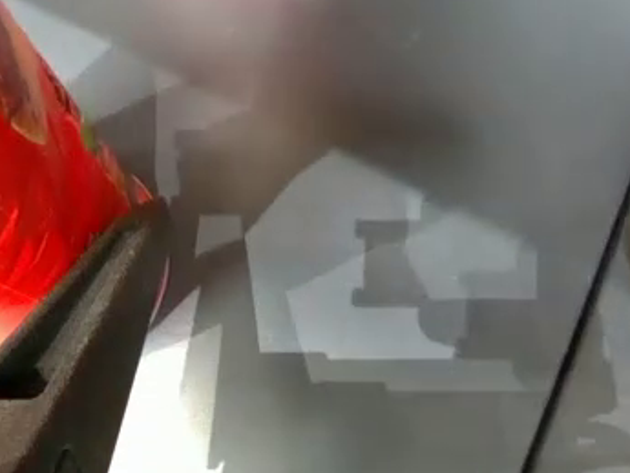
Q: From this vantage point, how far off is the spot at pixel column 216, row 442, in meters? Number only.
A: 0.158
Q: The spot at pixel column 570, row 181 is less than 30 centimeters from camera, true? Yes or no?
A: yes
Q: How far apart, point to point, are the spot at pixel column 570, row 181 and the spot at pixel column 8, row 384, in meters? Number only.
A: 0.157
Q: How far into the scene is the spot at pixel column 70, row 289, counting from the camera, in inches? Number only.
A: 3.7
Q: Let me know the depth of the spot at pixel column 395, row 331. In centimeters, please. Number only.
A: 16.6
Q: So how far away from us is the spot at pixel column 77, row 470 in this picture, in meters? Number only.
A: 0.083
